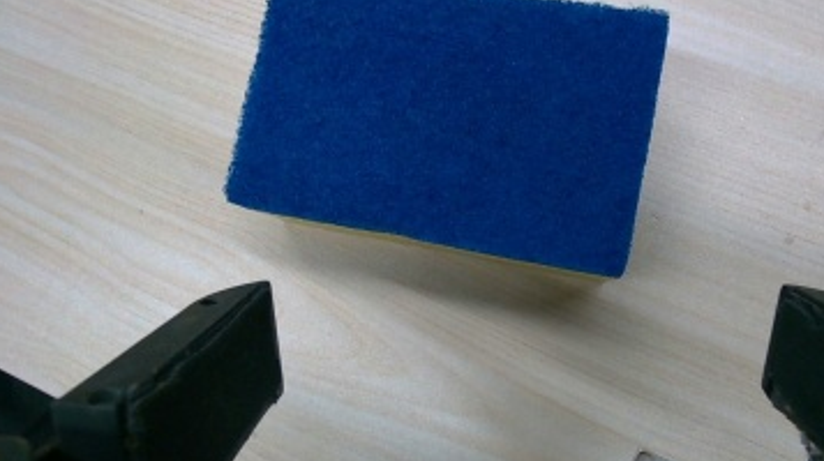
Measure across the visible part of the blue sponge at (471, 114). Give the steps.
True size ≈ 10.9 cm
Endpoints: (252, 75), (648, 147)
Size in pixels = √((648 - 252)² + (147 - 75)²) = 402 px
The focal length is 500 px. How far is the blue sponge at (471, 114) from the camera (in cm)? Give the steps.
Depth = focal length × true size / size in pixels = 500 × 10.9 / 402 = 13.6 cm
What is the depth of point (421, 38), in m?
0.14
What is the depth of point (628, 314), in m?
0.15
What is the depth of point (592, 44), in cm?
12.9
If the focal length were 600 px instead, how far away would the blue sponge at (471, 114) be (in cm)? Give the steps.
Depth = focal length × true size / size in pixels = 600 × 10.9 / 402 = 16.3 cm
